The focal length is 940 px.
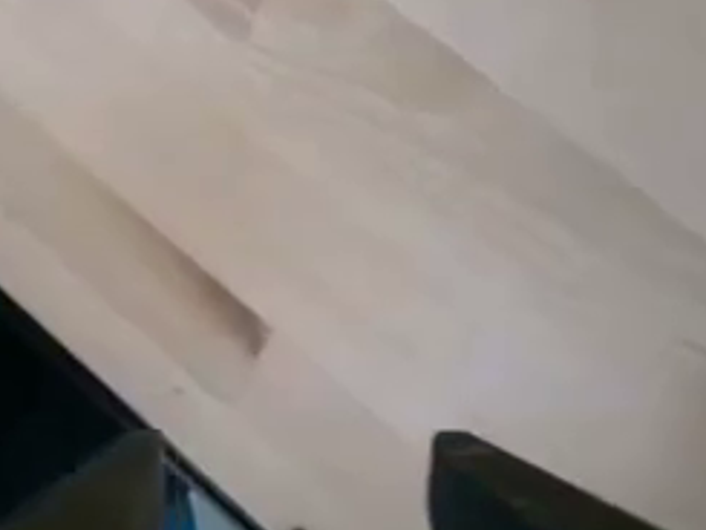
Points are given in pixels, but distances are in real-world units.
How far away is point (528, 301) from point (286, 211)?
0.181ft

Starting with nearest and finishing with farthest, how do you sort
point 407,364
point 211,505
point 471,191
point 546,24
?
point 546,24
point 471,191
point 407,364
point 211,505

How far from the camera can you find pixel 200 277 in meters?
0.236

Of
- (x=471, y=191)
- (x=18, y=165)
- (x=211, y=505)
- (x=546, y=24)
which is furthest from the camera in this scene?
(x=211, y=505)

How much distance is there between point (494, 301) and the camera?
0.182m

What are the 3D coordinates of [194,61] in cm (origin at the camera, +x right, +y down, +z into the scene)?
(-3.3, -4.2, 19.0)

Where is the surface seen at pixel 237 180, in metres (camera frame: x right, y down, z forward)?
(-0.026, -0.019, 0.204)

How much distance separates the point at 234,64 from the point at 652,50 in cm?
8.0

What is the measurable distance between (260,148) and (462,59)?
0.055m

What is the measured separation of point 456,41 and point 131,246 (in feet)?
0.407

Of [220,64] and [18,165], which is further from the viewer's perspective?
[18,165]

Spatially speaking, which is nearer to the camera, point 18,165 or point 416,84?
point 416,84

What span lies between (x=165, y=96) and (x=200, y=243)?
40mm

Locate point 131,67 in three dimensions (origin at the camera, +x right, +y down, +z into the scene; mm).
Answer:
(-49, -44, 203)

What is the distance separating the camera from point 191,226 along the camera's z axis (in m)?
0.225

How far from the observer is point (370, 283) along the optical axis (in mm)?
199

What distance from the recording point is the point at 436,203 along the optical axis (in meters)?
0.175

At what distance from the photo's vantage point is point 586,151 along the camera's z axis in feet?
0.496

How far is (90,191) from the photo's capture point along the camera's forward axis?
24.3cm

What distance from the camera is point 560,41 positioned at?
0.143 m

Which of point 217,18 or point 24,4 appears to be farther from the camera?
point 24,4

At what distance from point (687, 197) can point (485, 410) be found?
0.072 metres

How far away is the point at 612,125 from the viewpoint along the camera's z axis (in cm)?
14.6
